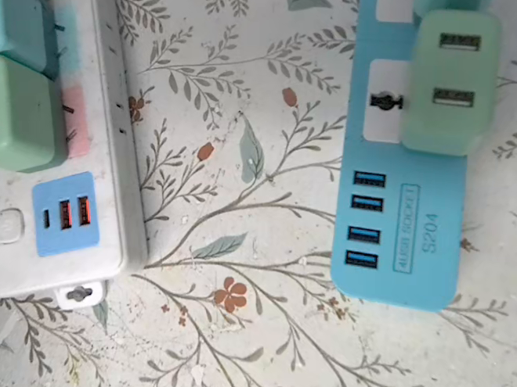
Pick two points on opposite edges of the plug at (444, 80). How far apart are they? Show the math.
Physical size ≈ 2.7 cm
Edges: (410, 76), (495, 88)
Apparent size = sqrt((495 - 410)^2 + (88 - 76)^2) = 86 px
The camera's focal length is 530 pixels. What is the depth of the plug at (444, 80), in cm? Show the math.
Depth = focal length * physical size / apparent size = 530 * 2.7 / 86 = 16.6 cm
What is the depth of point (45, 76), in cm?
25.4
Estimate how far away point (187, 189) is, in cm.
27.3
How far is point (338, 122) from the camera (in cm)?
25.8
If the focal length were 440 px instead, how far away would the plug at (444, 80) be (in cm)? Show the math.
Depth = focal length * physical size / apparent size = 440 * 2.7 / 86 = 13.8 cm
